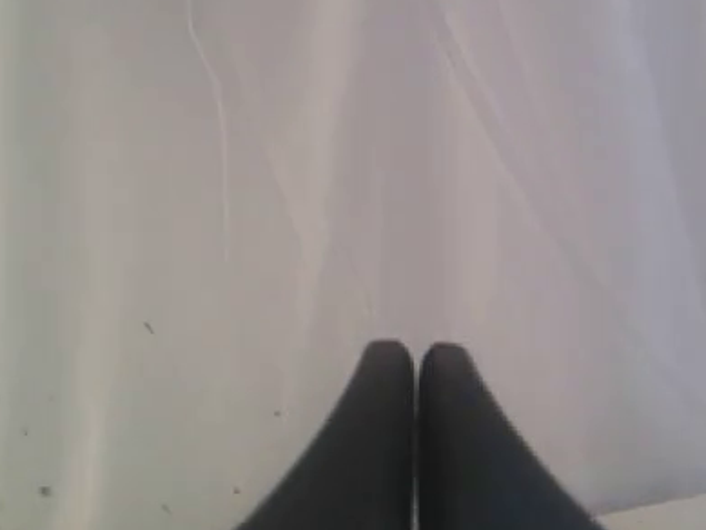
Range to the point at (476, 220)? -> I'd say 819mm.
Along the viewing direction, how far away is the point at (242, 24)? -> I'd say 827mm.
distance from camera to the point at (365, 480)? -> Depth: 84mm.
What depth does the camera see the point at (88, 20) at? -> 845mm, roughly.
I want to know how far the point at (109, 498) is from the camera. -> I'd estimate 914mm.
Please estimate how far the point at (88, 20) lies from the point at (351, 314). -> About 371mm apart.
